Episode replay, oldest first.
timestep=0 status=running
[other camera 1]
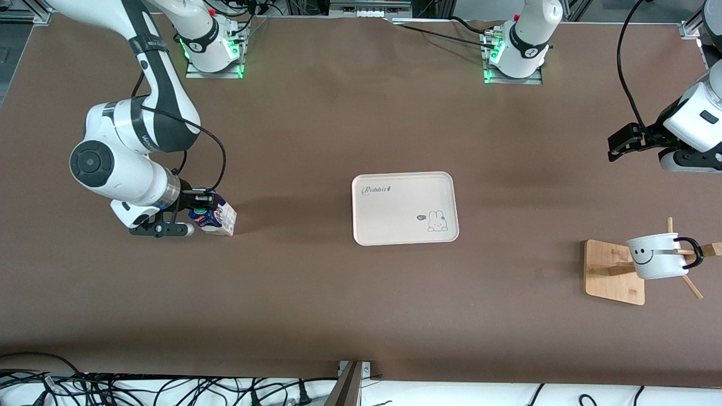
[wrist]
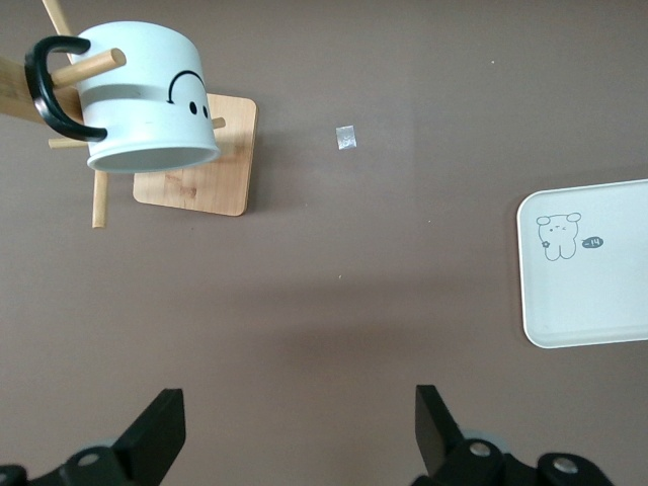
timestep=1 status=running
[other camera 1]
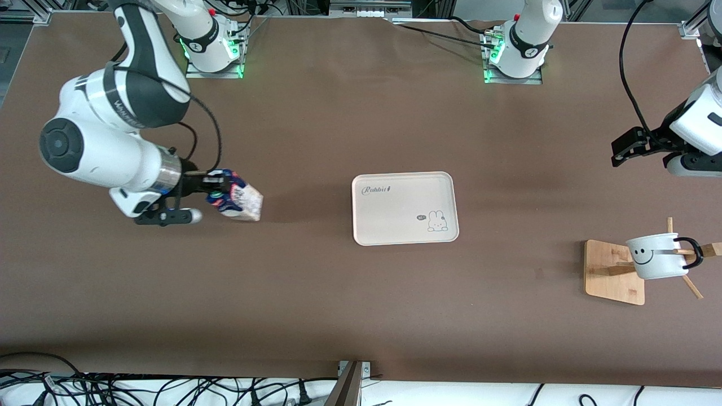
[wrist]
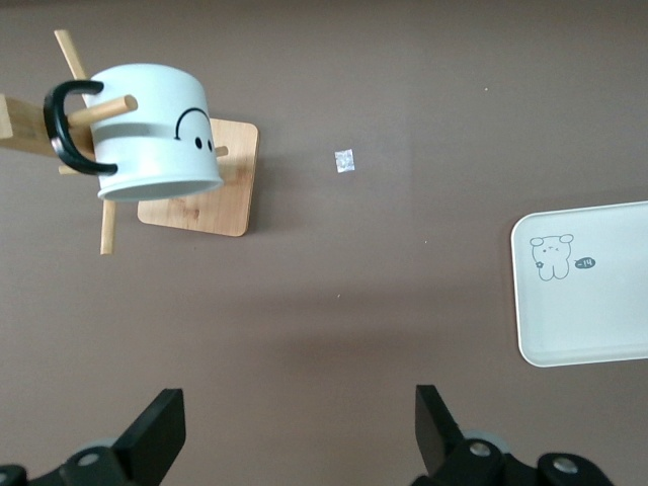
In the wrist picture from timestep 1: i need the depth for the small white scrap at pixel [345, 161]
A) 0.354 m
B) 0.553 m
B
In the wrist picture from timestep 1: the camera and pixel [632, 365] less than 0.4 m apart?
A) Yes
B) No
B
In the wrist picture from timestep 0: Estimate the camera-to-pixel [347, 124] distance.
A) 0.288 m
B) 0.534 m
B
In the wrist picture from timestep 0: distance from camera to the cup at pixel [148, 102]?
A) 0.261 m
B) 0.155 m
A
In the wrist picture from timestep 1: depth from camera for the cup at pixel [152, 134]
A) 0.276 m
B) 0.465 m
A
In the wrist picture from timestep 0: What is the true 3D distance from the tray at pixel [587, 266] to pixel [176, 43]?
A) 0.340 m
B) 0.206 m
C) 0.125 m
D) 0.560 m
D
